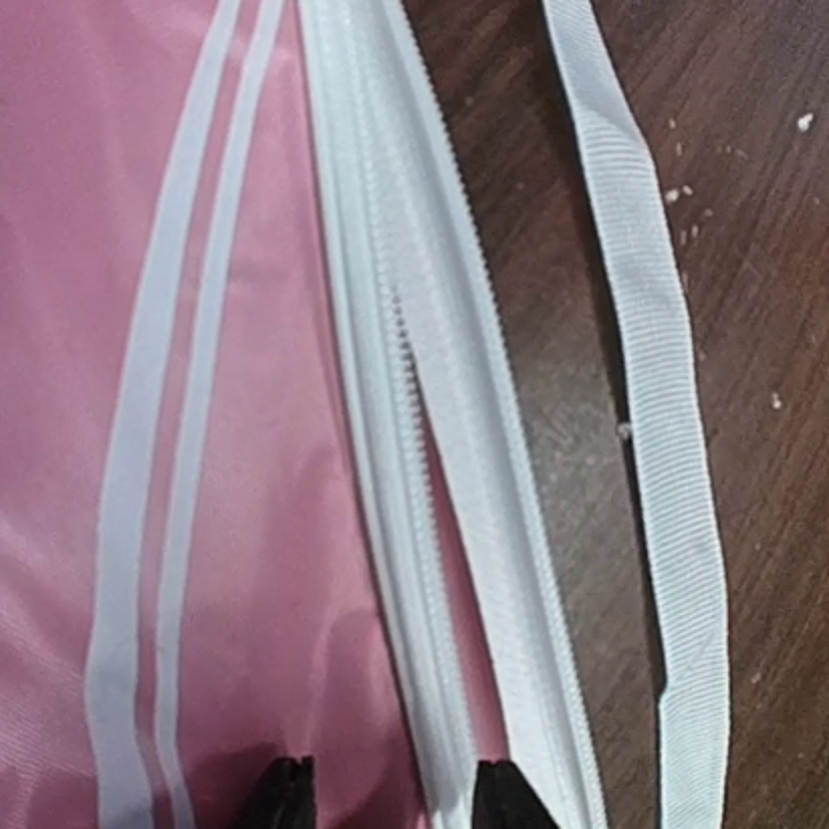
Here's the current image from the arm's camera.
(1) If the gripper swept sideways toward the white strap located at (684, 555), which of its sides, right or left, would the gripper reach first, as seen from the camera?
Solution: left
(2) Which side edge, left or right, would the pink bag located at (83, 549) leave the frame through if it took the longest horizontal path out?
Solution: right
